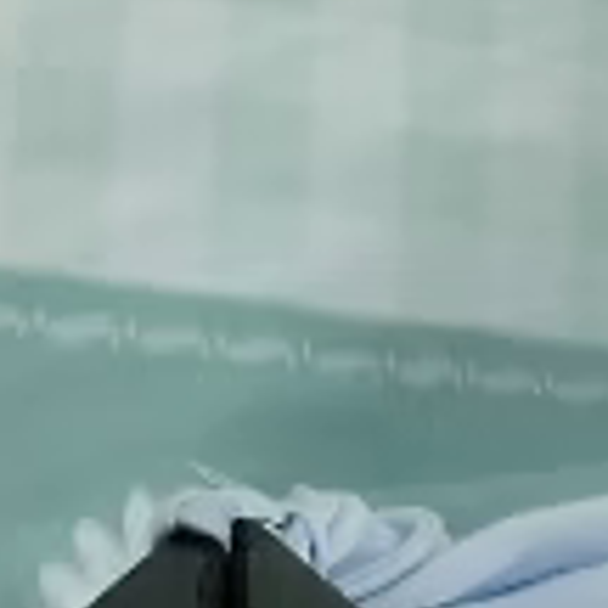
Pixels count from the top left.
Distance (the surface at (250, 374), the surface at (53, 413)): 7.7 centimeters
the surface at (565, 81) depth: 59.0 centimeters
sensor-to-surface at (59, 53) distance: 52.2 centimeters
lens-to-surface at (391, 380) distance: 53.4 centimeters
